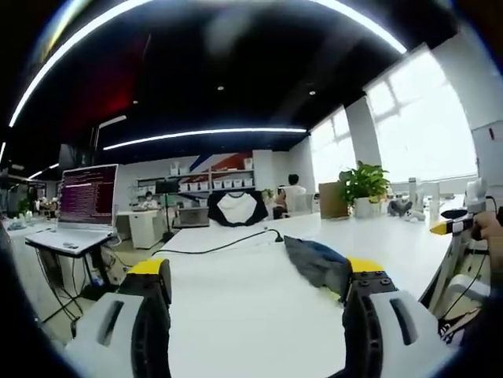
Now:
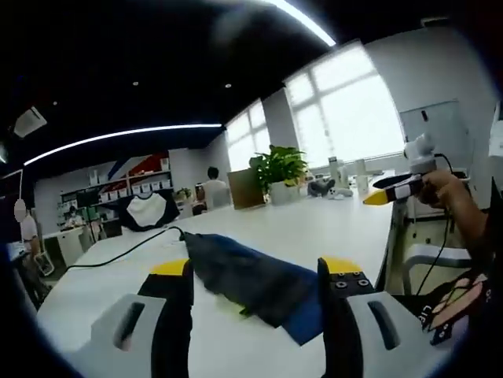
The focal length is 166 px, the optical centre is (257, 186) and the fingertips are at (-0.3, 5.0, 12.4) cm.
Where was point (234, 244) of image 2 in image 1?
[330, 251]
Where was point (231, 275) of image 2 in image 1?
[332, 275]
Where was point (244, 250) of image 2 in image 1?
[339, 257]
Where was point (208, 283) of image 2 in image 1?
[313, 279]
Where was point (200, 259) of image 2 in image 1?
[301, 260]
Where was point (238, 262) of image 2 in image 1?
[335, 266]
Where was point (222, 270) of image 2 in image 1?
[324, 271]
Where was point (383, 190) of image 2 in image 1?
[445, 222]
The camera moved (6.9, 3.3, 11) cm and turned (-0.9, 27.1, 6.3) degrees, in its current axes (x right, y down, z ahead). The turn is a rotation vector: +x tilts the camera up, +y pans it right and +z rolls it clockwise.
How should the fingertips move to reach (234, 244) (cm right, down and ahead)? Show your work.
Same point in image 1: (330, 251)
Lens distortion: too large to triangulate
Depth by eye ≈ 35.5 cm
Right of the camera ≈ -5.2 cm
Down from the camera ≈ 13.0 cm
Offset = (right, down, depth) - fingertips = (-5.2, 13.0, 35.5) - (-0.3, 5.0, 12.4) = (-4.9, 8.0, 23.1) cm
Between the fingers? no
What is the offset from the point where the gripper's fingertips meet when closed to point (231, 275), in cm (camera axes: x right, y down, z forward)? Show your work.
Same point in image 1: (332, 275)
Lens distortion: too large to triangulate
Depth by eye ≈ 23.5 cm
Right of the camera ≈ -4.1 cm
Down from the camera ≈ 14.1 cm
Offset = (right, down, depth) - fingertips = (-4.1, 14.1, 23.5) - (-0.3, 5.0, 12.4) = (-3.8, 9.1, 11.1) cm
Between the fingers? no
